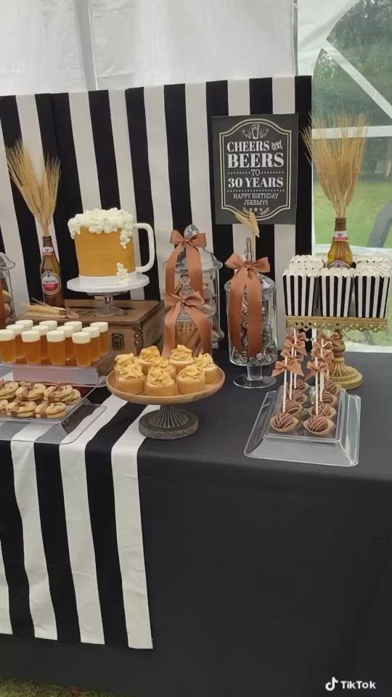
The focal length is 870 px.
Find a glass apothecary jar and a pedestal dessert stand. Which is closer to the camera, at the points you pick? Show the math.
Glass apothecary jar: pixel (265, 329), depth ≈ 236.5 cm
Pedestal dessert stand: pixel (168, 409), depth ≈ 209.5 cm
Comparison: 209.5 < 236.5
Closer: pedestal dessert stand
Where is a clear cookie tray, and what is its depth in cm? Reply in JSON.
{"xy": [308, 441], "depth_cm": 198.8}
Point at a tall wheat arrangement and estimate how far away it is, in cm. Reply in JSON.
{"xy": [338, 155], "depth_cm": 225.4}
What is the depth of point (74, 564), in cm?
208.4
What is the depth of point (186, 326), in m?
2.281
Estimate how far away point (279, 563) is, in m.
1.952
